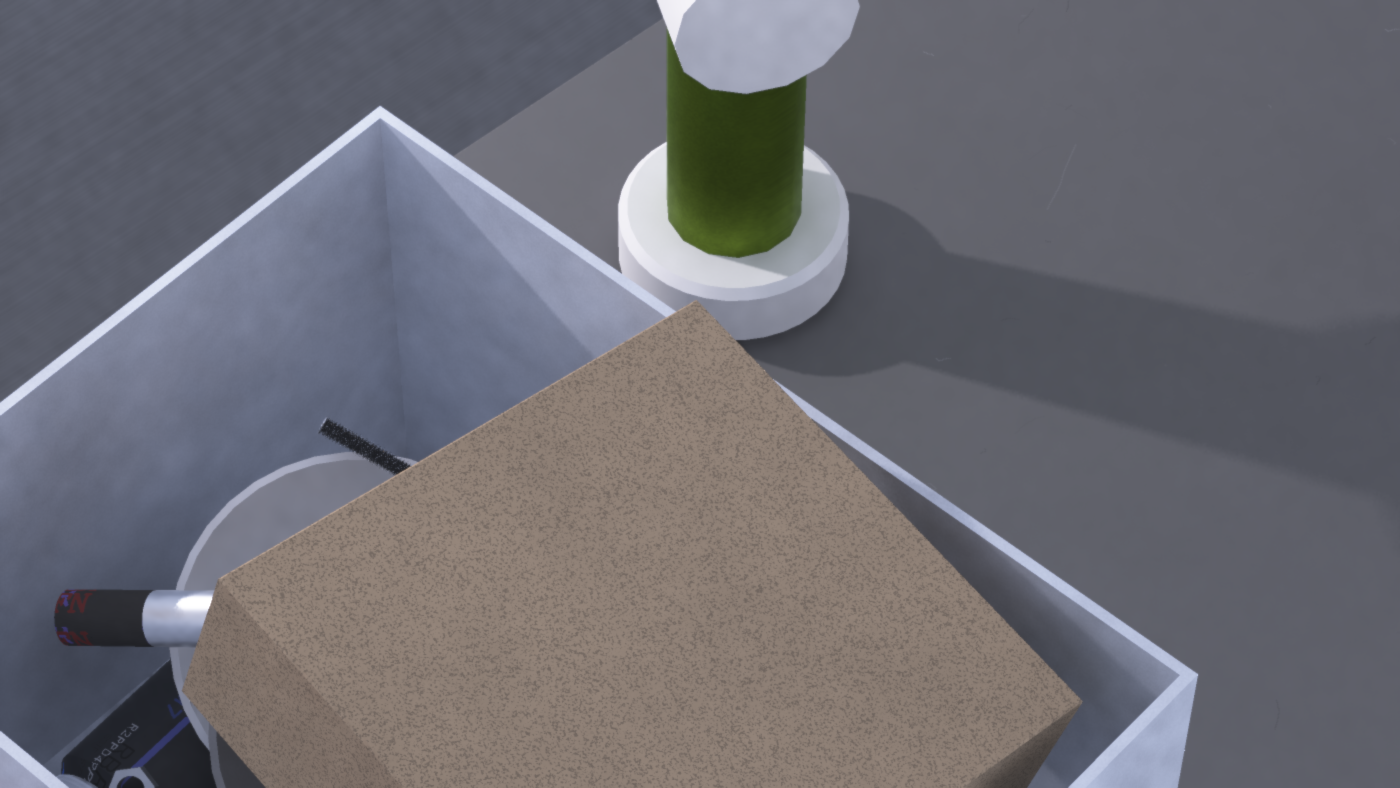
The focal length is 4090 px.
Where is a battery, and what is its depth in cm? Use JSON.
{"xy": [131, 617], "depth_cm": 150.2}
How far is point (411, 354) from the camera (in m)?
1.696
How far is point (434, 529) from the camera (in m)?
1.389
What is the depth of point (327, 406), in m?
1.680
